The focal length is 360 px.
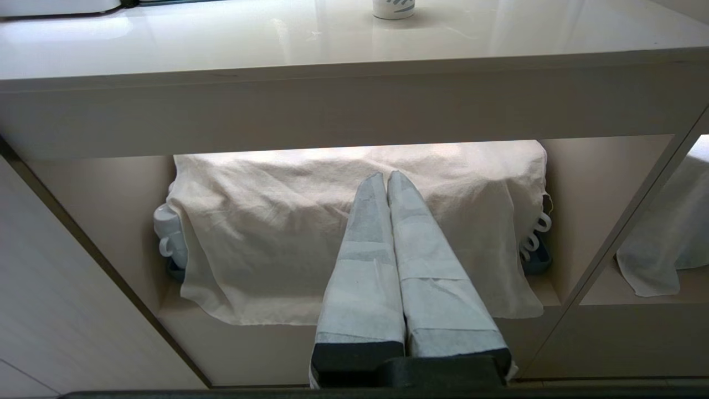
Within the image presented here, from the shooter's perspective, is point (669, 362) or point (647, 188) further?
point (669, 362)

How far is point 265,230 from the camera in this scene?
69.8cm

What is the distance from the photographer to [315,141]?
0.430 m

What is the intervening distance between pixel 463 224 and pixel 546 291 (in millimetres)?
238

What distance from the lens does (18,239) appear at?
0.534m

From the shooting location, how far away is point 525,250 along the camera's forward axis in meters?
0.730

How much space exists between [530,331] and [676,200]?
37.1cm

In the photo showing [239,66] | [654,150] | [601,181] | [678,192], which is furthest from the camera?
[678,192]

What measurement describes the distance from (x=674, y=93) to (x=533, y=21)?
0.170 metres

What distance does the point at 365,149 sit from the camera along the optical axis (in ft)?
2.359

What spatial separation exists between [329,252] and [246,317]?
0.212 m

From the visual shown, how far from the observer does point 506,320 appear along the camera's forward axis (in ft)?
2.424

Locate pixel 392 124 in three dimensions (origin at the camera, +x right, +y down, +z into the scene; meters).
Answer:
(0.041, -0.091, 0.413)

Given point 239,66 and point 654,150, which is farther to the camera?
point 654,150

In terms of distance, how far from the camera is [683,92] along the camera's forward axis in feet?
1.290

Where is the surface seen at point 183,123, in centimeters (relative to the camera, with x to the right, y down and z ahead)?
(-19.9, -9.2, 41.3)

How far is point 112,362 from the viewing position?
2.729ft
